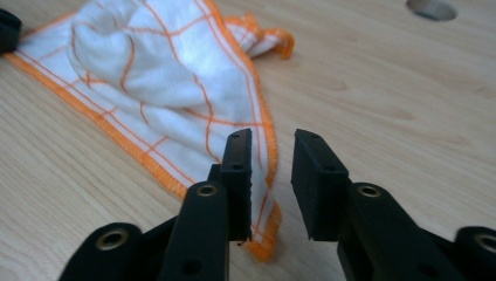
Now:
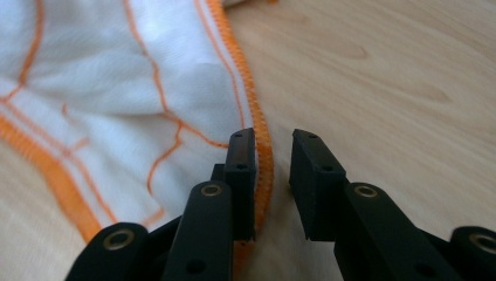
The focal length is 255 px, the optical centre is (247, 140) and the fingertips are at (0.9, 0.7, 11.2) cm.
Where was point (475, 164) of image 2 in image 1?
[436, 165]
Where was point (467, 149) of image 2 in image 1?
[428, 154]
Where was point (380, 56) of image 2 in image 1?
[356, 88]
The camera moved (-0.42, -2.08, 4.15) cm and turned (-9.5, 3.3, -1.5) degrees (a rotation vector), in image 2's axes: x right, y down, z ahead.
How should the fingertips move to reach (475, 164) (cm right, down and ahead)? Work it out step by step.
Match in image 1: (436, 165)
Lens distortion: small
With the camera's turn undone = (436, 165) rotated by (9.5, -3.3, 1.5) degrees = (413, 127)
Disparity in x = 413 - 475 = -62 px
Pixels from centre = 413 - 247 = 166 px
Depth = (focal length * move right - pixels from centre * move ahead) / disparity = (255 * (-0.42) - 166 * 4.15) / (-62) = (-107.1 - 688.9) / (-62) = -796 / (-62) = 12.8 cm
Right of the camera: about 11.6 cm
Down from the camera: about 1.2 cm
Offset = (right, down, depth) - fingertips = (11.6, 1.2, 12.8) - (0.9, 0.7, 11.2) = (10.7, 0.5, 1.6) cm
Would the fingertips close on that exact spot? no
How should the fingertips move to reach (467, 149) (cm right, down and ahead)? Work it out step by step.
Match in image 1: (428, 154)
Lens distortion: small
With the camera's turn undone = (428, 154) rotated by (9.5, -3.3, 1.5) degrees = (407, 116)
Disparity in x = 407 - 467 = -60 px
Pixels from centre = 407 - 247 = 160 px
Depth = (focal length * move right - pixels from centre * move ahead) / disparity = (255 * (-0.42) - 160 * 4.15) / (-60) = (-107.1 - 664) / (-60) = -771.1 / (-60) = 12.9 cm
Right of the camera = (x - centre x) * depth / focal length = (467 - 247) * 12.9 / 255 = 11.1 cm
Down from the camera = (y - centre y) * depth / focal length = (149 - 140) * 12.9 / 255 = 0.5 cm
Offset = (right, down, depth) - fingertips = (11.1, 0.5, 12.9) - (0.9, 0.7, 11.2) = (10.2, -0.2, 1.7) cm
Would the fingertips close on that exact spot? no
